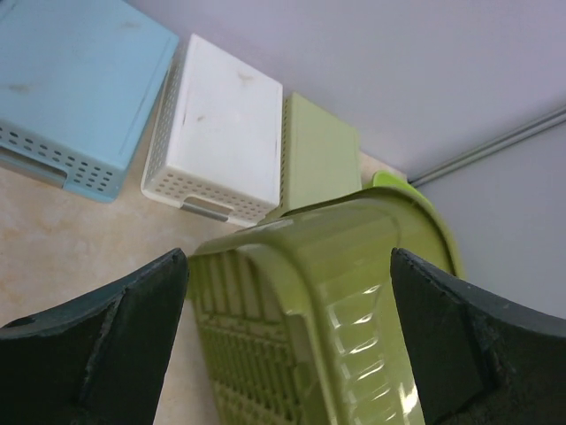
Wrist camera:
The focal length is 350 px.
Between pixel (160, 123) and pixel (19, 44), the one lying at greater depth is pixel (160, 123).
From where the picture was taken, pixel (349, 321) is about 0.23 m away.
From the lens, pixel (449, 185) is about 0.99 m away.
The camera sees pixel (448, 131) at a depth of 0.87 m.
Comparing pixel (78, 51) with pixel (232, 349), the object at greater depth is pixel (78, 51).
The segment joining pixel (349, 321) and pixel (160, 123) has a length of 0.46 m.
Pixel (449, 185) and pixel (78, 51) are 0.93 m apart.
